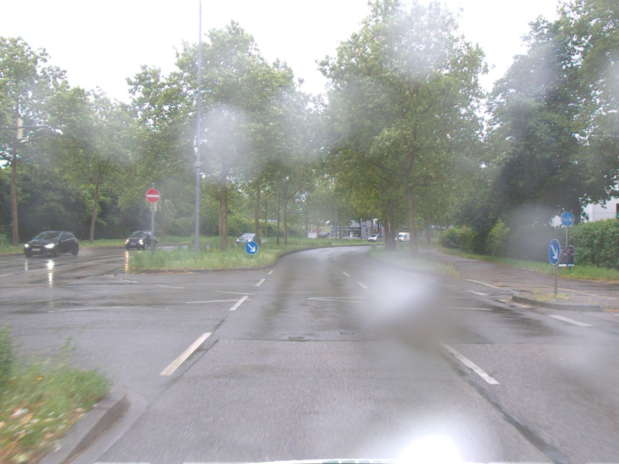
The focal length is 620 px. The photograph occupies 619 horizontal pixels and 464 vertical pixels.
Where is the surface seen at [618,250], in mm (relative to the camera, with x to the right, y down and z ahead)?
(13958, 815, 27608)

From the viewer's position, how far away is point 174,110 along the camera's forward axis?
3814 cm

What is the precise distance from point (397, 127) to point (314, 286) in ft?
53.9

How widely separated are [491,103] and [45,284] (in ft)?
107

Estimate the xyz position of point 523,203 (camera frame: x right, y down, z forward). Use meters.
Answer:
(12.91, -1.64, 37.08)

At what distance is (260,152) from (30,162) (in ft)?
57.6

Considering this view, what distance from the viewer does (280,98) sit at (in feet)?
119

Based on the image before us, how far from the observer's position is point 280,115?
33364 millimetres

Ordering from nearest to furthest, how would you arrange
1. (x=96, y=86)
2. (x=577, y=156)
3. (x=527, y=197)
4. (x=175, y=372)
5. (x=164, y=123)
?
(x=175, y=372)
(x=577, y=156)
(x=164, y=123)
(x=527, y=197)
(x=96, y=86)

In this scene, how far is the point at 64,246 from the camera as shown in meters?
37.5

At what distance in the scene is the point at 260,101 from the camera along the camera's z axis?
33726 mm

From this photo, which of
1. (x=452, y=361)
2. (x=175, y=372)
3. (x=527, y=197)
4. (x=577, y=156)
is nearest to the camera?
(x=175, y=372)

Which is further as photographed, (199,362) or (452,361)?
(452,361)

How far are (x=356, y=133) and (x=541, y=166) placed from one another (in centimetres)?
1109

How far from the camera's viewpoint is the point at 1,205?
1792 inches

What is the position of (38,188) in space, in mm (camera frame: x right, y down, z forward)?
(-23434, -3570, 55194)

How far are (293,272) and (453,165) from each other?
11961 mm

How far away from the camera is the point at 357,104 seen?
33051 mm

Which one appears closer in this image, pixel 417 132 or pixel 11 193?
pixel 417 132

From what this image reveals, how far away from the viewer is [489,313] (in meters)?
12.5

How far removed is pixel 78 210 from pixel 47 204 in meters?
5.42

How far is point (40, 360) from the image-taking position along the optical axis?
6112 millimetres

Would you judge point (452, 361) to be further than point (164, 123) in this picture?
No
